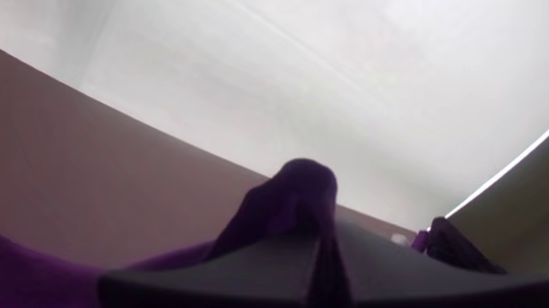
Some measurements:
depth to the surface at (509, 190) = 115 centimeters
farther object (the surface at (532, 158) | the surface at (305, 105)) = the surface at (532, 158)
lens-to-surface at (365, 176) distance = 90 centimeters
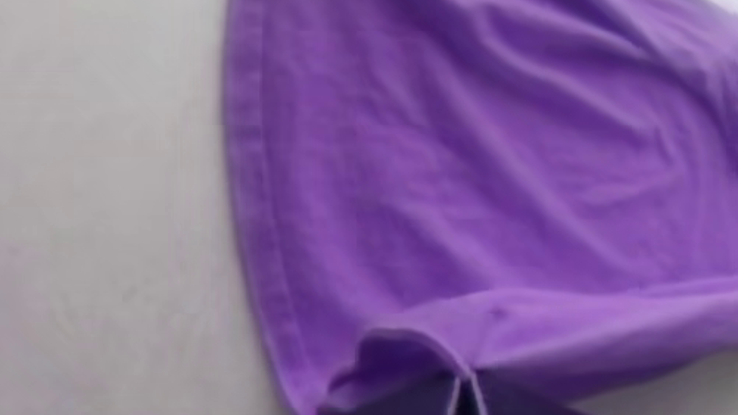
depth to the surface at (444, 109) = 25 centimeters
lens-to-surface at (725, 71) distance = 33 centimeters
